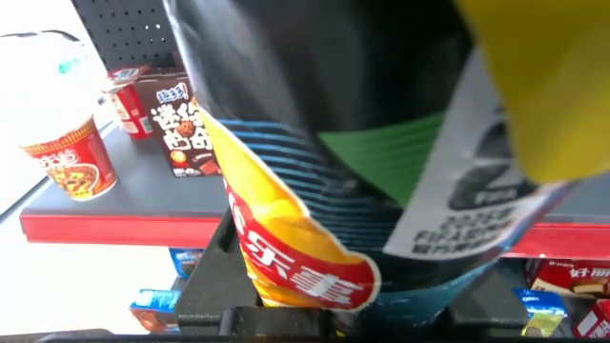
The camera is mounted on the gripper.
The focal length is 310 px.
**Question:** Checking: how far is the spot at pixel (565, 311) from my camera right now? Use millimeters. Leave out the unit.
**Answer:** 534

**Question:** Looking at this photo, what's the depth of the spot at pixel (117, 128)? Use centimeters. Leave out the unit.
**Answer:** 56.3

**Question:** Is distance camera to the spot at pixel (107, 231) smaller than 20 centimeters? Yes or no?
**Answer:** No

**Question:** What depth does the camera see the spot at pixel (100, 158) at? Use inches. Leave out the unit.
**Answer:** 16.2

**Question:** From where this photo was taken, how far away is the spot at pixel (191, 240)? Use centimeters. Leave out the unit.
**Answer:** 39.4

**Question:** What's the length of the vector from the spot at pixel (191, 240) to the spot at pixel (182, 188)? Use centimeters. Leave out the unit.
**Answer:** 7.5

